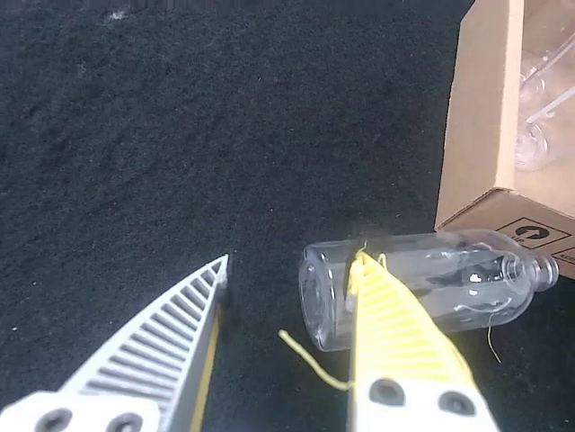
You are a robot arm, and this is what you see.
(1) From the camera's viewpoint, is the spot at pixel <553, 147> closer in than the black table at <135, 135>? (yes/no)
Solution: no
